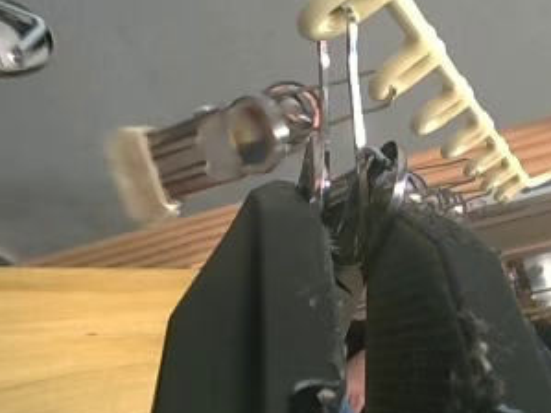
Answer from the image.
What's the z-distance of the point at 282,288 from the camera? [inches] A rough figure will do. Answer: Roughly 3 in.
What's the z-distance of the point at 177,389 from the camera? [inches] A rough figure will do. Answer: Roughly 3 in.
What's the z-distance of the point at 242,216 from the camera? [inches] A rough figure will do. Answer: Roughly 3 in.
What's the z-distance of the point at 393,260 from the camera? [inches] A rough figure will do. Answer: Roughly 3 in.
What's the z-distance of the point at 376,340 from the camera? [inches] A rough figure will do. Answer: Roughly 3 in.
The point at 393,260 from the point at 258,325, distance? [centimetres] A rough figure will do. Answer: Roughly 3 cm.
